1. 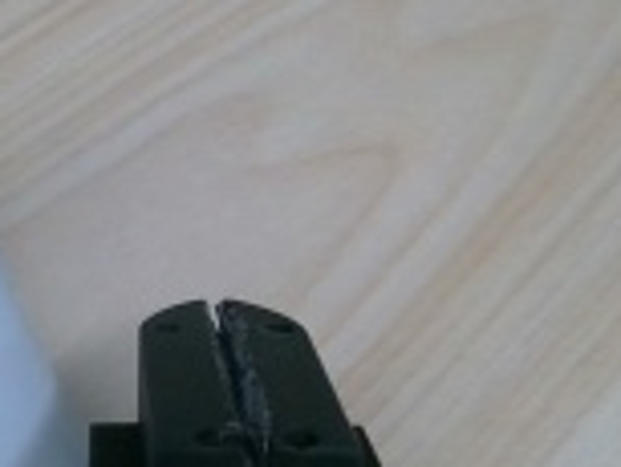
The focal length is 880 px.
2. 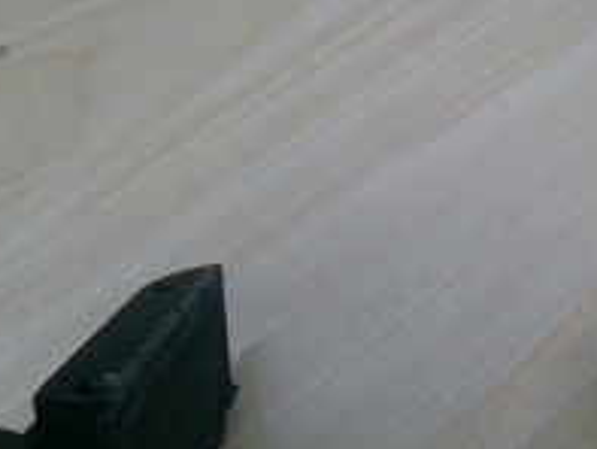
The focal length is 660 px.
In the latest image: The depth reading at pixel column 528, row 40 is 14.1 cm.
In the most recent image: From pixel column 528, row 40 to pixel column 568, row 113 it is 2.2 cm.
